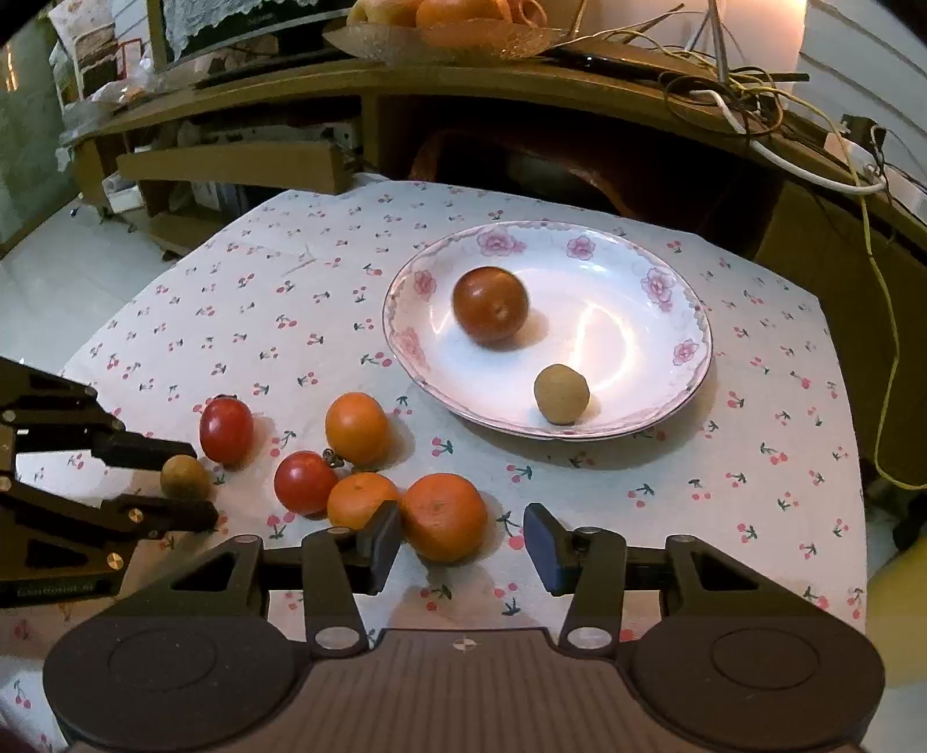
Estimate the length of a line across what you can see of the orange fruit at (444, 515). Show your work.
Real size ≈ 3.6 cm
Endpoints: (436, 473), (453, 561)
Size in pixels = √((453 - 436)² + (561 - 473)²) = 90 px
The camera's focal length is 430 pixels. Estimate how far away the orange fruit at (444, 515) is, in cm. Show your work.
Depth = focal length × real size / size in pixels = 430 × 3.6 / 90 = 17.2 cm
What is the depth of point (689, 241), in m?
0.318
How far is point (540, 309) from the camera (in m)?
0.262
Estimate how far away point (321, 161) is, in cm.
37.6
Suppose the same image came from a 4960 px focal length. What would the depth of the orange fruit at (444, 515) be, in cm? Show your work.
Depth = focal length × real size / size in pixels = 4960 × 3.6 / 90 = 198.4 cm
